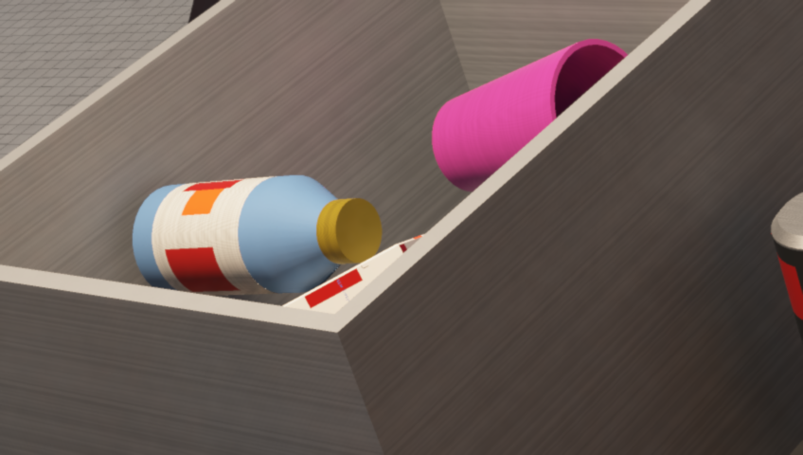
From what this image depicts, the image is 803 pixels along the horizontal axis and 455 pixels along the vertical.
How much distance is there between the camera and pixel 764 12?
1070 millimetres

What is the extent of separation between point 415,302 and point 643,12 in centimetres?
38.5

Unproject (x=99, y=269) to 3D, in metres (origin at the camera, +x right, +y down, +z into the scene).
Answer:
(-0.148, 0.021, 1.175)

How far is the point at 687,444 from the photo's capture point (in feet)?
3.453

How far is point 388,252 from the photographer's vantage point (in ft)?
3.572

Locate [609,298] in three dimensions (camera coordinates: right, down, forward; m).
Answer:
(0.087, 0.030, 1.003)

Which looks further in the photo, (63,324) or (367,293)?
(63,324)

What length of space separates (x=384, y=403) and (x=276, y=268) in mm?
220

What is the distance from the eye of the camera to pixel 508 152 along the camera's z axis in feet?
4.037

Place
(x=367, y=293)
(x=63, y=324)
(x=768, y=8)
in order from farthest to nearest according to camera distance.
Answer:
1. (x=768, y=8)
2. (x=63, y=324)
3. (x=367, y=293)

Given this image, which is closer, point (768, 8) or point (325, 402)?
point (325, 402)

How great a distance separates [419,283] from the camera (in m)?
0.914

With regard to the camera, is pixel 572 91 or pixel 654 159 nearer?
pixel 654 159

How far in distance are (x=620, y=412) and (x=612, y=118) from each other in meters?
0.126

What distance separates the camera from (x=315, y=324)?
2.930 ft

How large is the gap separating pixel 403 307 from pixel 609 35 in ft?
1.326

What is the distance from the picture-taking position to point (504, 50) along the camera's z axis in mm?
1332

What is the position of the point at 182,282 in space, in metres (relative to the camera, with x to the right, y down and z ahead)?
(-0.106, 0.026, 1.162)

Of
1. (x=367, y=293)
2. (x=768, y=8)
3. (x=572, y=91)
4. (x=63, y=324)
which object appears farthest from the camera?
(x=572, y=91)

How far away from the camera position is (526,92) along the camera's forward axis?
121.4 centimetres

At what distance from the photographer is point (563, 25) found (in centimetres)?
129.1

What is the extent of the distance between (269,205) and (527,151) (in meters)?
0.186

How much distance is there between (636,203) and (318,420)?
180mm
